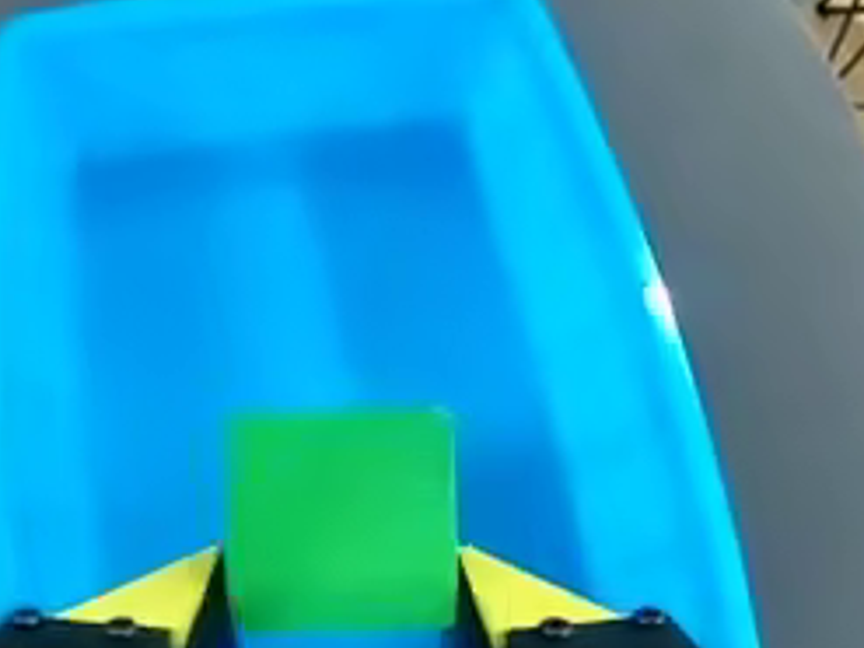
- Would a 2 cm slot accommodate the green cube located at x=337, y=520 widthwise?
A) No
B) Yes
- A
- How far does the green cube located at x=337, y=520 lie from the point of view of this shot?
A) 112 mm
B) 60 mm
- A
